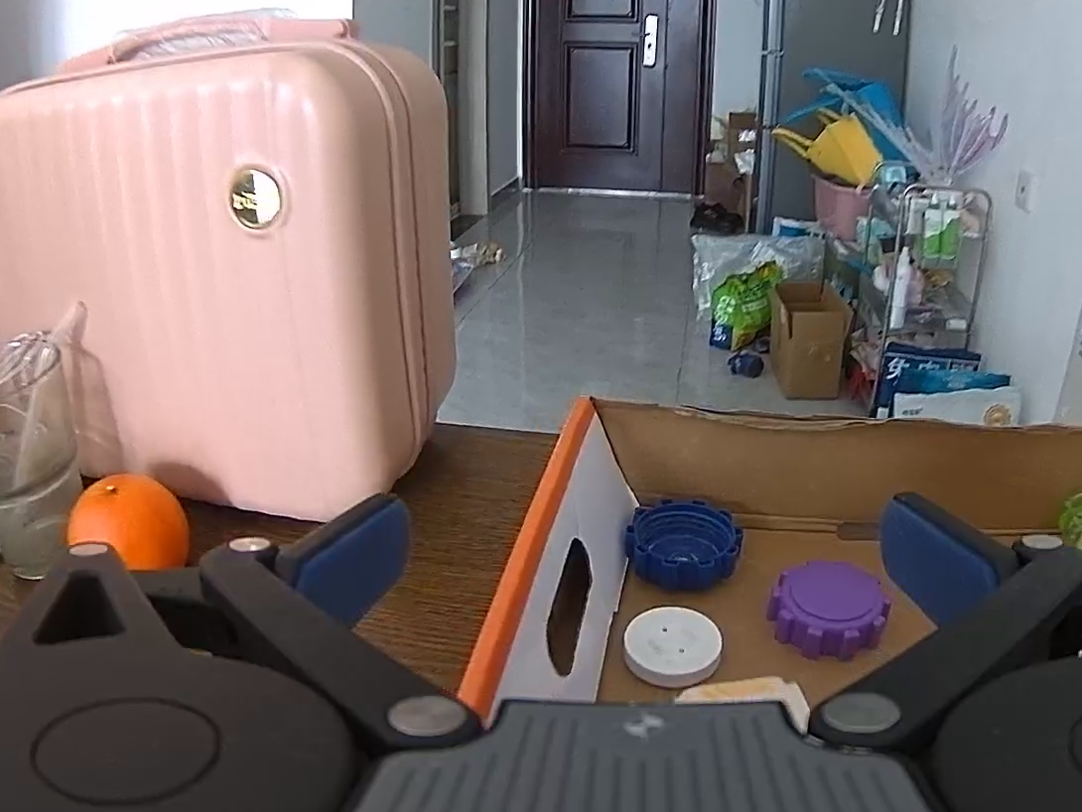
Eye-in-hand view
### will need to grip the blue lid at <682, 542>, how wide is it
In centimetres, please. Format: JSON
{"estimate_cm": 5.2}

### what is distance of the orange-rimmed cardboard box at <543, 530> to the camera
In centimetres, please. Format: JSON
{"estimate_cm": 26.2}

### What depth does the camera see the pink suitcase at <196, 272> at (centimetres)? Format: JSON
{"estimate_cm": 28.7}

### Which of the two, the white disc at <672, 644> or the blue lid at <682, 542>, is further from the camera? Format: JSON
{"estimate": "blue lid"}

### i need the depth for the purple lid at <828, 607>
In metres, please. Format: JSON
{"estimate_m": 0.293}

